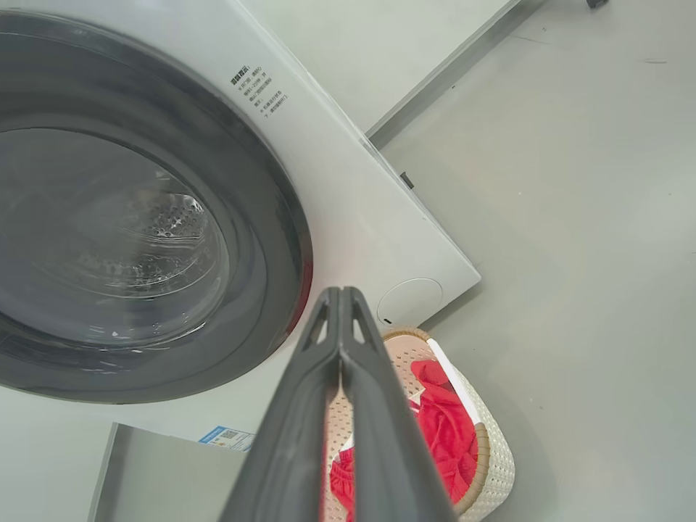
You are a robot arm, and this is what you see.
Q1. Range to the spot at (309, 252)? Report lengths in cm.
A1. 44.4

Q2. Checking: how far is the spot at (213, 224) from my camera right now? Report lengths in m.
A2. 0.435

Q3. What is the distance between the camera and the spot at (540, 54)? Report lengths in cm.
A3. 84.6

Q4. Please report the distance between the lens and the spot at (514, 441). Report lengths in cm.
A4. 43.1

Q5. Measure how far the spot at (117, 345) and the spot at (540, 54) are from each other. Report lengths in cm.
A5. 103.6

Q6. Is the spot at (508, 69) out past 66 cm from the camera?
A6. Yes.

